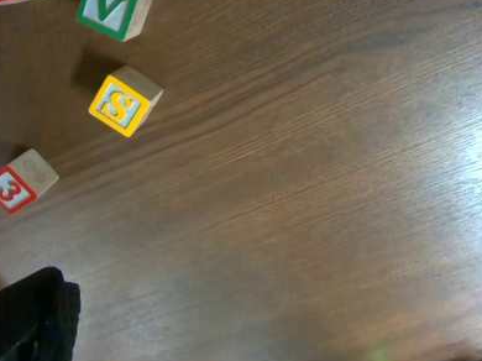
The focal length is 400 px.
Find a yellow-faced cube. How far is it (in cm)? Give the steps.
Pixel: (129, 93)
Opposite edges: (108, 125), (141, 75)
Span in the image = sqrt((141 - 108)^2 + (125 - 75)^2) = 60 px
Physical span: about 4.0 cm
Depth = focal length * physical span / span in the image = 400 * 4.0 / 60 = 26.7 cm
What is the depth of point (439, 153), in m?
0.289
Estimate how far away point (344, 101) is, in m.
0.276
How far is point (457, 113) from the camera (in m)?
0.276
